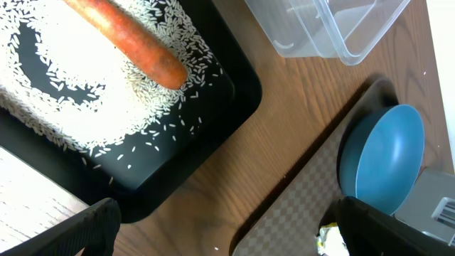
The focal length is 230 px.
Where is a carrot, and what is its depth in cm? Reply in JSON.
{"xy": [149, 54], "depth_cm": 18.9}
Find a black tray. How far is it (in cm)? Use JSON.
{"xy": [141, 191], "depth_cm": 23.0}
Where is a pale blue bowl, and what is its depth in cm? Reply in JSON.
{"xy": [384, 146], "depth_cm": 43.0}
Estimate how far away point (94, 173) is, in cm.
21.2
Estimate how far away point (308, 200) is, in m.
0.362
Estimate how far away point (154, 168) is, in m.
0.239
